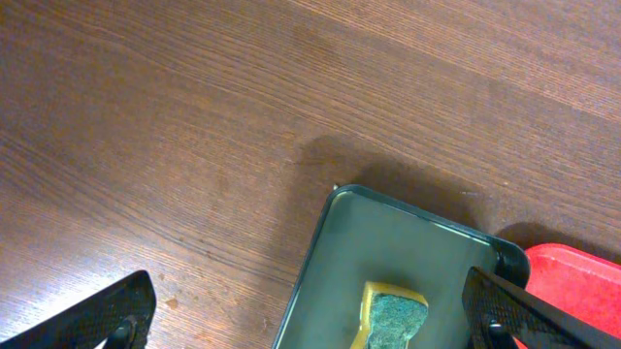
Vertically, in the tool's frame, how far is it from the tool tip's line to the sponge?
Should be 15.7 cm down.

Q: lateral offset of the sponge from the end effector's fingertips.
From here, 7.4 cm right.

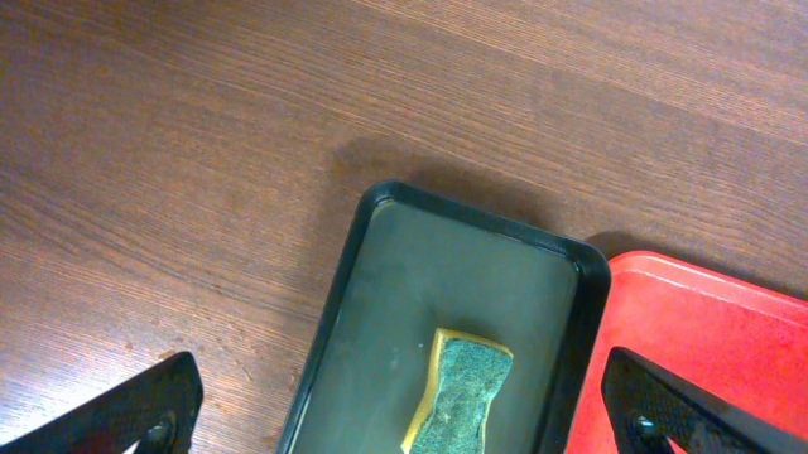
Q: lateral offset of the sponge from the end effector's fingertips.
From here, 4.7 cm right.

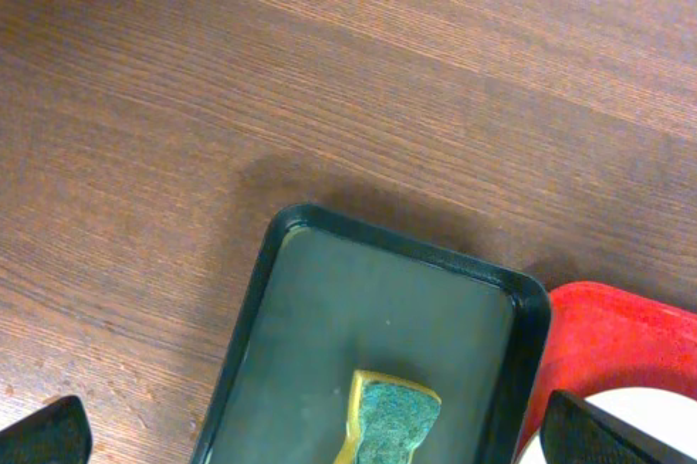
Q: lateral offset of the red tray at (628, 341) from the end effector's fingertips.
From here, 22.4 cm right.

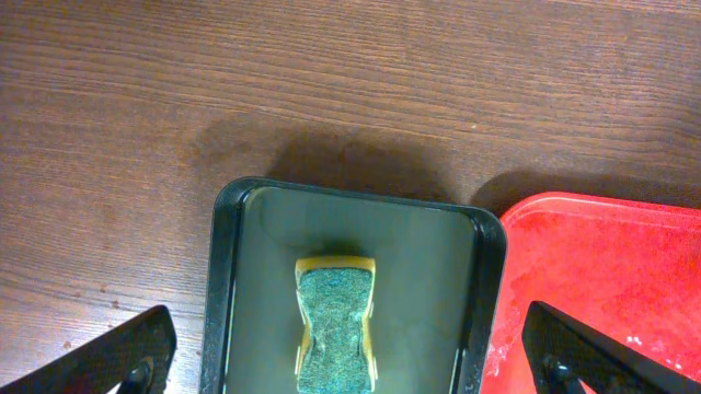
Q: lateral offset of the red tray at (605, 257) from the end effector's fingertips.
From here, 19.0 cm right.

